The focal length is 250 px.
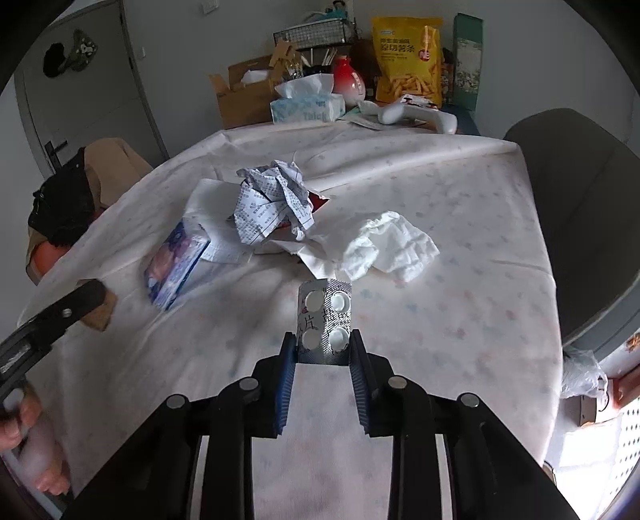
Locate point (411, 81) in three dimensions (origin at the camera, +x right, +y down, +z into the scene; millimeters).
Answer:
(244, -512, 470)

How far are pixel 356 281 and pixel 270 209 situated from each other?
3.28 inches

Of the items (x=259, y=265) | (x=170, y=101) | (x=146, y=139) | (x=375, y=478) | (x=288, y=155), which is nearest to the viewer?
(x=375, y=478)

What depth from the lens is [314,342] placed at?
0.110 meters

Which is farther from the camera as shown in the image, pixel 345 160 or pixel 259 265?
pixel 345 160

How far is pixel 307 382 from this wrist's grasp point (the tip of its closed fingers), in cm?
2.8

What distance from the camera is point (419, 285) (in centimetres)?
16.7

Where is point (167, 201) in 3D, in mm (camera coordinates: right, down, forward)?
(-232, -111, 309)

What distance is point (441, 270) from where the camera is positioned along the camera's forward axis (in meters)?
0.173

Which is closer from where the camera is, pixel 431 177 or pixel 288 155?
pixel 431 177

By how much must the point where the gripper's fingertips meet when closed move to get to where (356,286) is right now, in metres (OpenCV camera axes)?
(0.025, -0.028, 0.044)

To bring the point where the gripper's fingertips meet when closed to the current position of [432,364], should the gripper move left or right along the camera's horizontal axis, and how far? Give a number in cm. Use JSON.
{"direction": "right", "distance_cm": 6.6}

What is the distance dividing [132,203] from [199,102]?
3.726ft

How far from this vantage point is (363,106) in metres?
0.448

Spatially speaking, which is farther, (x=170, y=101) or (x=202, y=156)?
(x=170, y=101)

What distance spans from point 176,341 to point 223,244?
9.4cm

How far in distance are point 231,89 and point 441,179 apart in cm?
52.5

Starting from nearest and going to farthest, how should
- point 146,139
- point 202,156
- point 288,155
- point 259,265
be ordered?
1. point 259,265
2. point 288,155
3. point 202,156
4. point 146,139

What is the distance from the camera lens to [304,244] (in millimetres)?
184

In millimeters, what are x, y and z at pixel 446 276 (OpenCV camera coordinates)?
(95, 1, 169)

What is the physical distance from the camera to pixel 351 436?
0.364ft

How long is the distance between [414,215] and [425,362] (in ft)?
0.460

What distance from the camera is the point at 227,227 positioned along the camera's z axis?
20.0 centimetres

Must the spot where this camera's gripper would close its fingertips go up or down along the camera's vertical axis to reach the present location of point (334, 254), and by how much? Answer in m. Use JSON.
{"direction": "up", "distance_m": 0.050}

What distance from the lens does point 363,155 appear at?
0.280m

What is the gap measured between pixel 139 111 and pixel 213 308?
74.10 inches

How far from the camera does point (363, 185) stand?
258 mm
